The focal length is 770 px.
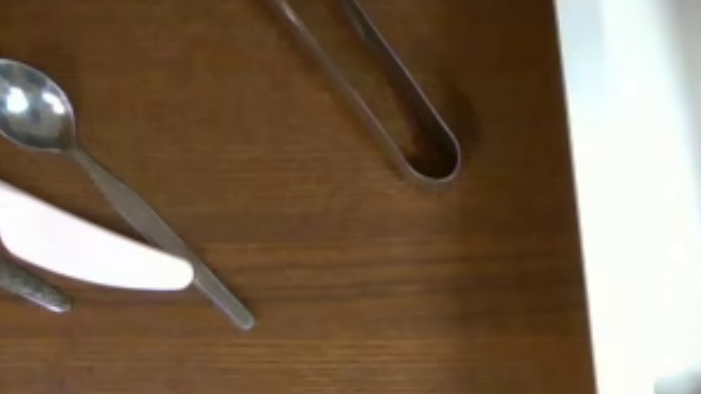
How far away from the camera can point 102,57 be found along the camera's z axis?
0.997ft

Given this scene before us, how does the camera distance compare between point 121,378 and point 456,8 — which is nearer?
point 121,378

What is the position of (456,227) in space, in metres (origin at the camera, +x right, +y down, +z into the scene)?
(0.041, 0.011, 0.296)

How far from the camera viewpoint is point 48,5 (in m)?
0.307

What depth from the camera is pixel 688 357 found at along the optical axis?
29.1cm

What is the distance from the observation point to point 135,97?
30.2 centimetres

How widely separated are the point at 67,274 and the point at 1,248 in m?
0.027

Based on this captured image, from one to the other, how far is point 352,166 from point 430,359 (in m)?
0.078

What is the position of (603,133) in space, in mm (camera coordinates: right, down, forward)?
(84, -21, 253)

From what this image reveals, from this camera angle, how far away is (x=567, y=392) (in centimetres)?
28.8

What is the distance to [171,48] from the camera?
0.305 m

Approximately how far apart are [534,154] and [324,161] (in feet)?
0.271

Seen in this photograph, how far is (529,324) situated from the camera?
0.957 ft

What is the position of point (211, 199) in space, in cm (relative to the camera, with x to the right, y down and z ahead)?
(-5.3, 0.0, 29.7)

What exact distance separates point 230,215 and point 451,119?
0.094 m

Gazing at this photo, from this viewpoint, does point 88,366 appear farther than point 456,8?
No

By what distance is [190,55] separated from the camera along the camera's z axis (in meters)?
0.305

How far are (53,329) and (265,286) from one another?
3.13 inches

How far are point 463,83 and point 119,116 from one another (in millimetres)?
137

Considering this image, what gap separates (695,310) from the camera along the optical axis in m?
0.293
